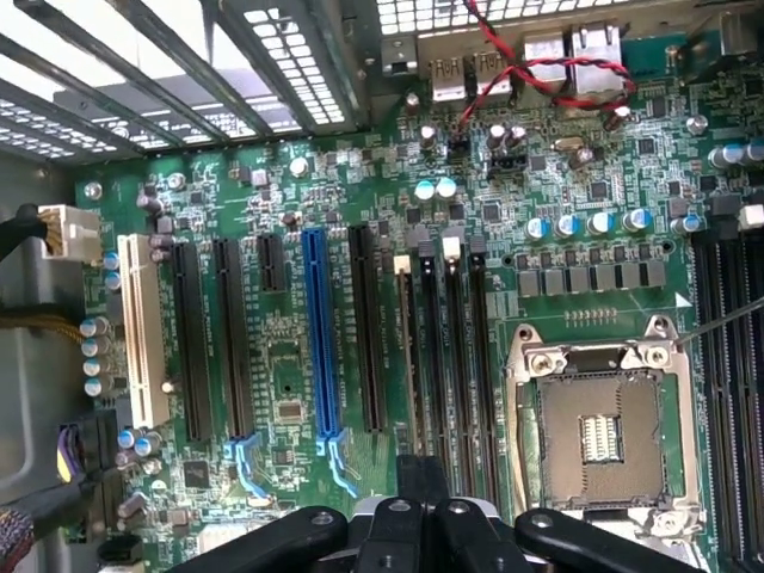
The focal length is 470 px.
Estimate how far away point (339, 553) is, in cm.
9.0
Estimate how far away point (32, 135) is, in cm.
18.4
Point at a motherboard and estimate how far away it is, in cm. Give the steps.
Position in the image: (288, 394)
Edge pixels: (87, 304), (703, 303)
Span in pixels = √((703 - 87)² + (304 - 303)²) = 616 px
Actual span ≈ 27.8 cm
Distance from the camera = focal length × actual span / span in pixels = 470 × 27.8 / 616 = 21.2 cm
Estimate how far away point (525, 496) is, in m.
0.204
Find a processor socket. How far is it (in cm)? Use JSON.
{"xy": [603, 435], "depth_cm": 20.1}
